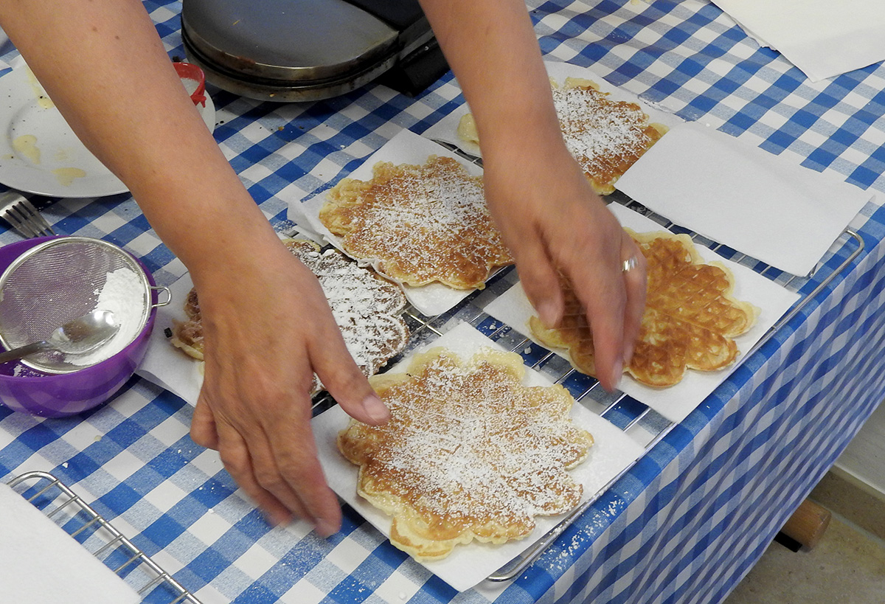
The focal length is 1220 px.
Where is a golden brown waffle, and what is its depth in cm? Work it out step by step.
Pixel: (465, 453)
Edge pixels: (346, 458), (591, 436)
Span in pixels = √((591 − 346)² + (458 − 436)²) = 246 px
Actual span ≈ 17.5 cm
Depth = focal length × actual span / span in pixels = 1220 × 17.5 / 246 = 86.8 cm
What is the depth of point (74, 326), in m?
0.900
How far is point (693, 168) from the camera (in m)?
1.094
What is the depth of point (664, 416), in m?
0.913
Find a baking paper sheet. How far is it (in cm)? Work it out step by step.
Pixel: (478, 554)
Edge pixels: (327, 477), (642, 450)
Span in pixels = √((642 − 327)² + (477 − 450)²) = 316 px
Actual span ≈ 22.5 cm
Depth = focal length × actual span / span in pixels = 1220 × 22.5 / 316 = 86.9 cm
